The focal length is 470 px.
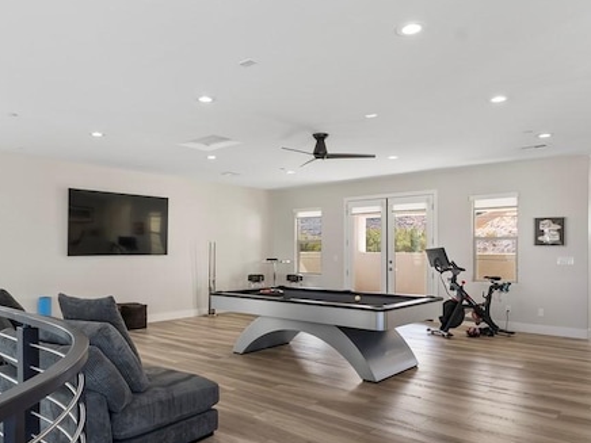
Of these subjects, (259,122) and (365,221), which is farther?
(365,221)

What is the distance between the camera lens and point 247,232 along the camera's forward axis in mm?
10627

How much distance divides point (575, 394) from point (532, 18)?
3.31 metres

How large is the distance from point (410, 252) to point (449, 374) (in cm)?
420

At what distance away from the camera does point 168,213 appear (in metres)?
8.87

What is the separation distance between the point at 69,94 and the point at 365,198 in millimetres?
6425

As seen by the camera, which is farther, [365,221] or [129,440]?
[365,221]

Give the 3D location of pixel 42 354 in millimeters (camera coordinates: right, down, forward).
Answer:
(-1431, 752, 2559)

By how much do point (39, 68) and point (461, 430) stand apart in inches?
166

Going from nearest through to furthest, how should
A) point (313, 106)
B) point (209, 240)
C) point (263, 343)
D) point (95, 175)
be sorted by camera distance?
point (313, 106), point (263, 343), point (95, 175), point (209, 240)

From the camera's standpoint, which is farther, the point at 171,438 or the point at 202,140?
the point at 202,140

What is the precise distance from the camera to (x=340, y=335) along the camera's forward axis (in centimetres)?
495

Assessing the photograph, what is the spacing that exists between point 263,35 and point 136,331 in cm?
574

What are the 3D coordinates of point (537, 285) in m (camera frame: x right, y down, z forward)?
(3.84, 1.03, 7.66)

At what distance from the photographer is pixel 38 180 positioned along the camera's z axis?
6972 millimetres

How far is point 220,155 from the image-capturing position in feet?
22.7

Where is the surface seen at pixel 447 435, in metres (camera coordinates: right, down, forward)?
(1.10, 1.55, 3.38)

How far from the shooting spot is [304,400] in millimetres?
4097

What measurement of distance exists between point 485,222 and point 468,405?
194 inches

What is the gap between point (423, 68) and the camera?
3788 mm

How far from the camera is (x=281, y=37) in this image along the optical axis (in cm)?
321

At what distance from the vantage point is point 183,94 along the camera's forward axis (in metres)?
4.28

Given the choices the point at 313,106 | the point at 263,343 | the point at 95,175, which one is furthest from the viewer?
the point at 95,175
